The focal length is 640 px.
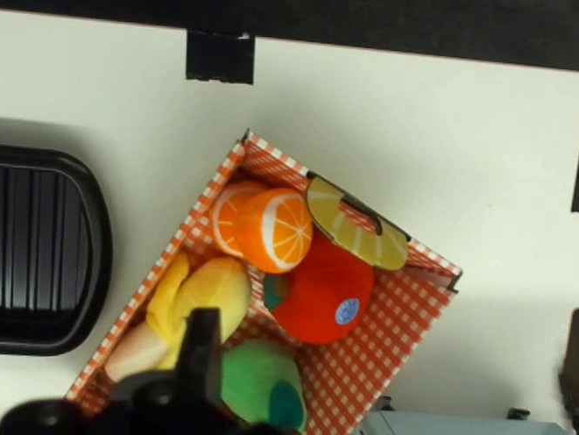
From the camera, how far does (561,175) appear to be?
534 millimetres

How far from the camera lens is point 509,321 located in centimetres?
55.7

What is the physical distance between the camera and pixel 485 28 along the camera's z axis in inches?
49.56

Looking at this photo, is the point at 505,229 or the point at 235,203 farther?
the point at 505,229

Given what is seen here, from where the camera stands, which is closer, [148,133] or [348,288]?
[348,288]

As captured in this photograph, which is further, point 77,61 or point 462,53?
point 462,53

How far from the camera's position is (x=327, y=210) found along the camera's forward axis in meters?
0.387

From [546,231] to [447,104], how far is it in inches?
5.56

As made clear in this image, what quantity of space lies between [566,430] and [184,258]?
0.389m

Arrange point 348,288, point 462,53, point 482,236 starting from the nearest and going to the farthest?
1. point 348,288
2. point 482,236
3. point 462,53

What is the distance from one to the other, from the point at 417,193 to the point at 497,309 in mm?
128

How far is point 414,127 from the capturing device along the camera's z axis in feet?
1.652

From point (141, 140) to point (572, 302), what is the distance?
0.388 metres

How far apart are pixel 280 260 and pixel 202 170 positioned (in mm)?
109

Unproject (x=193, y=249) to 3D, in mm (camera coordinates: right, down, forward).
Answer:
(-74, 25, 487)

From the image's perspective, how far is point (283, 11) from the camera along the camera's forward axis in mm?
1177

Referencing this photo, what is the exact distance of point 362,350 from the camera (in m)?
0.457

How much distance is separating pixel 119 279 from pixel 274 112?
174mm

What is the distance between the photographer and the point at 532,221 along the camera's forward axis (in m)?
0.539

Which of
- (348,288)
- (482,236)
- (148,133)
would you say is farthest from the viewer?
(482,236)

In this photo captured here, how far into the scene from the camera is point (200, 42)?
0.461 metres

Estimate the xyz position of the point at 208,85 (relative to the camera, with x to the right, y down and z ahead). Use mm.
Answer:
(-59, -95, 469)

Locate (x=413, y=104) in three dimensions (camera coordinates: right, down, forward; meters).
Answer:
(0.095, -0.086, 0.499)
